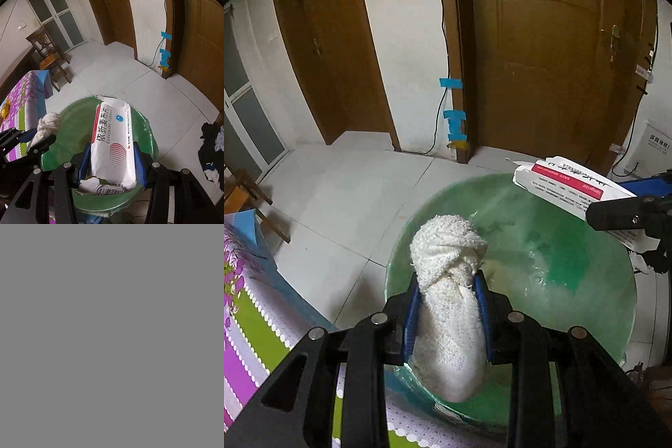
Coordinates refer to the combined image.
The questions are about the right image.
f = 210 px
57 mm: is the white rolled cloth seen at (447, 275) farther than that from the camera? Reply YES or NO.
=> YES
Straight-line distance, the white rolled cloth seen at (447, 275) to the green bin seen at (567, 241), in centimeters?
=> 21.9 cm
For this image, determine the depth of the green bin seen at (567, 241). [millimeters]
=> 250 mm
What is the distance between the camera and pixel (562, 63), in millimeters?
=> 757 mm
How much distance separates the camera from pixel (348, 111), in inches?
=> 62.0 in
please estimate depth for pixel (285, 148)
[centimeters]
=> 177.0 cm
